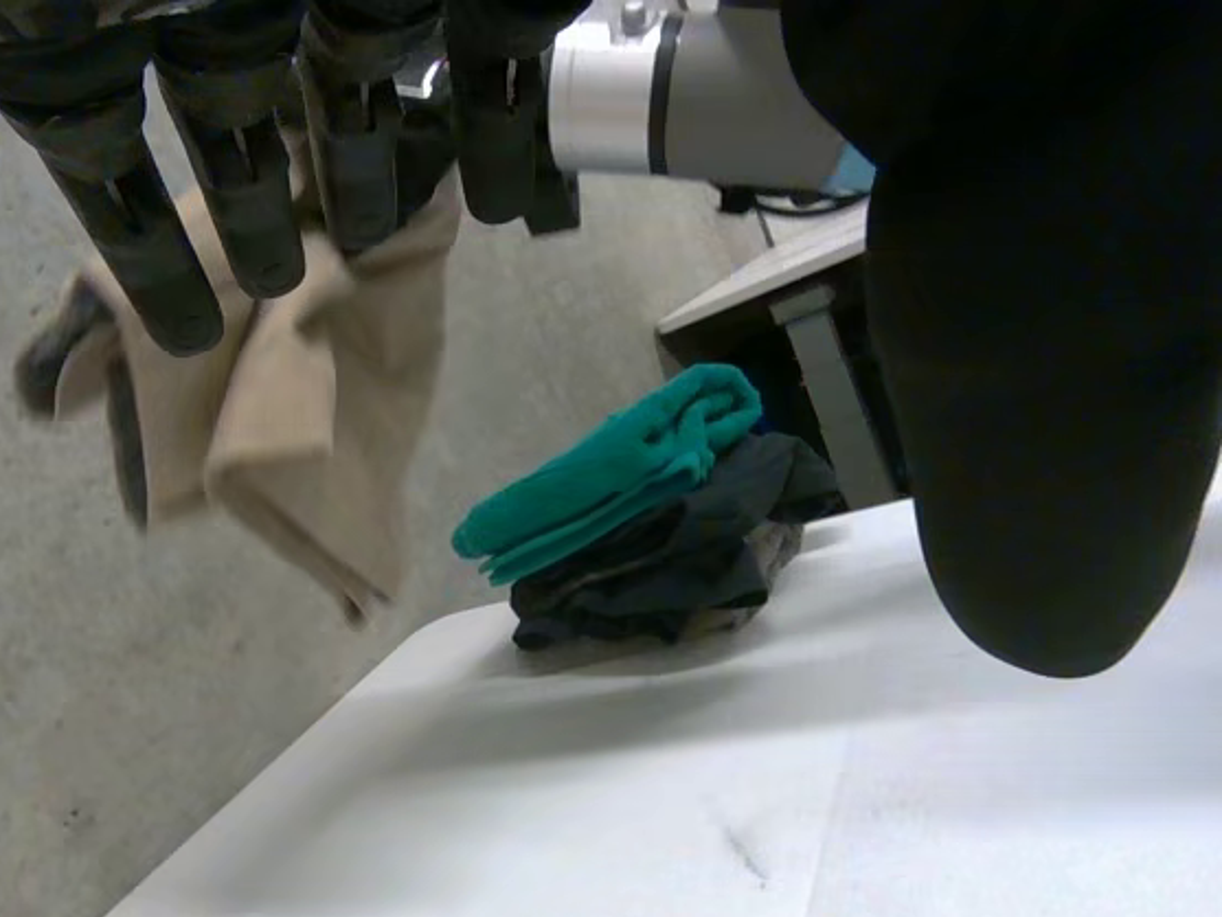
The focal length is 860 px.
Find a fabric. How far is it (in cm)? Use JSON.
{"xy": [707, 549], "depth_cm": 58.2}
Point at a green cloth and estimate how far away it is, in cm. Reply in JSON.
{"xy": [654, 450], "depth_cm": 57.5}
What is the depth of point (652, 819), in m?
0.454
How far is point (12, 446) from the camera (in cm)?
67.7
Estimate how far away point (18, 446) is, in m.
0.682
